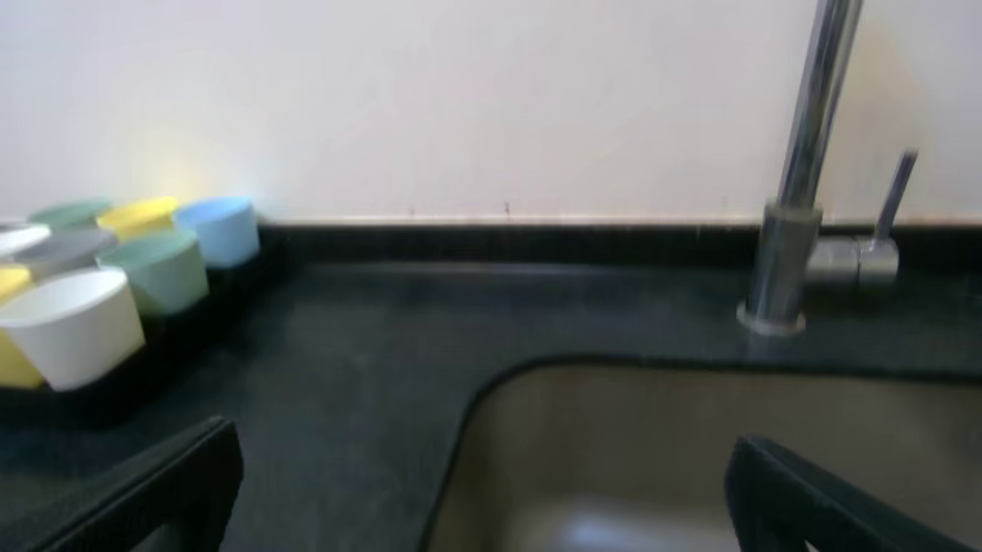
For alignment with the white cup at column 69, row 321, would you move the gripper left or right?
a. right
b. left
b
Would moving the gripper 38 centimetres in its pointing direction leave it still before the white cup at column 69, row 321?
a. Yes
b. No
b
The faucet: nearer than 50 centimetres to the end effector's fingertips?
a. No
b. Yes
b
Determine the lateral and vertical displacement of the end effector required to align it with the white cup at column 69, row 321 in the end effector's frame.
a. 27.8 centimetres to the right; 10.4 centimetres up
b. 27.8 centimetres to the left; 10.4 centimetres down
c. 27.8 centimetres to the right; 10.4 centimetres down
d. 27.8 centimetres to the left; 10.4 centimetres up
b
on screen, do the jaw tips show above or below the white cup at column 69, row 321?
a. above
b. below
b
